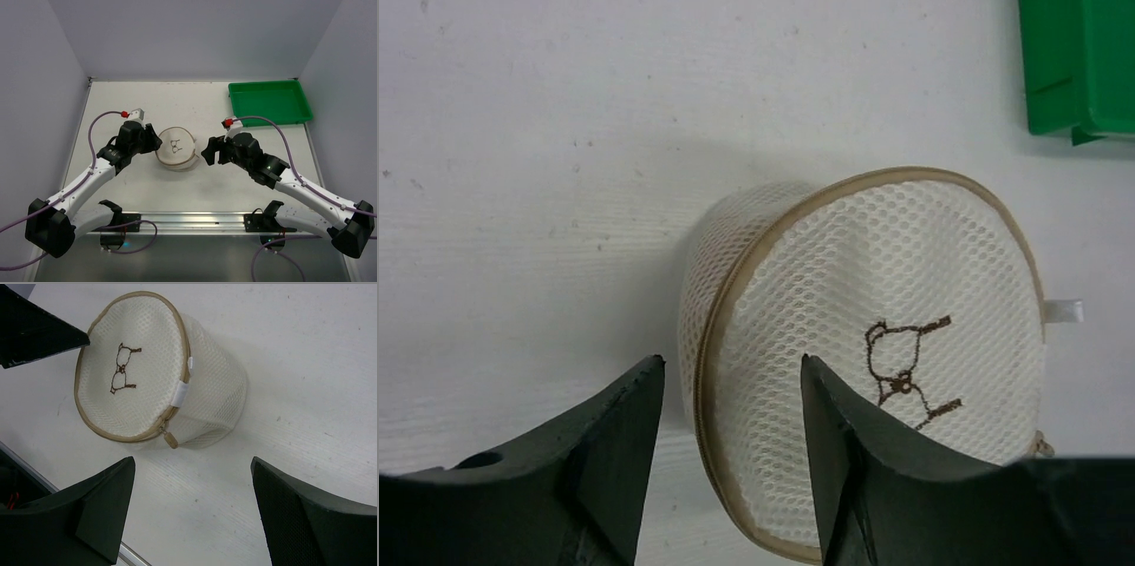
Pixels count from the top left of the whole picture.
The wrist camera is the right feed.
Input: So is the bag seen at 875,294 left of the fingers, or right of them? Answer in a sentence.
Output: Measured against the claw, the bag seen at 875,294 lies right.
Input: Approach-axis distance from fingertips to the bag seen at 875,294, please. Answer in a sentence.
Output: The along-axis distance from the fingertips to the bag seen at 875,294 works out to 0.031 meters.
